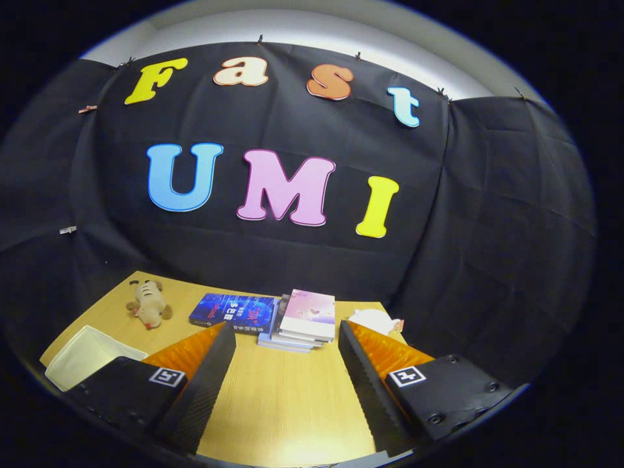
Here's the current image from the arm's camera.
Say the depth of the wooden table located at (286, 396). (Unit: centimetres)
35 cm.
Which is nearer in depth, the blue book located at (232, 312) or pixel (400, 185)?
The blue book located at (232, 312), I think.
What depth does the camera see the plush toy animal located at (148, 303) at in centimetres?
Close to 50 cm.
Camera distance of pixel (247, 379) in centimetres?
Approximately 39 cm.
Of pixel (132, 252) and pixel (195, 345), which one is farther from the camera?
Pixel (132, 252), by depth.
Compute the depth of pixel (424, 124) in camera coordinates. (Unit: centimetres)
Looks like 84 cm.
Work out how far pixel (288, 393) is from the camera's viewpoint. (Unit: centimetres)
The camera is 37 cm from pixel (288, 393).
